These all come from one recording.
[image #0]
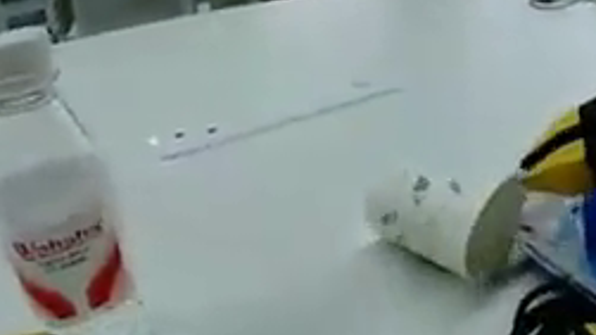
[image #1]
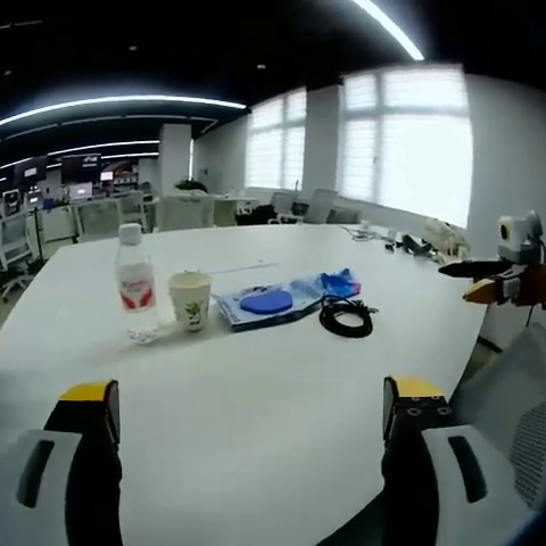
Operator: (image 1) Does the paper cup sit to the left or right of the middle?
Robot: left
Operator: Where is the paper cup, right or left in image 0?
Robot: right
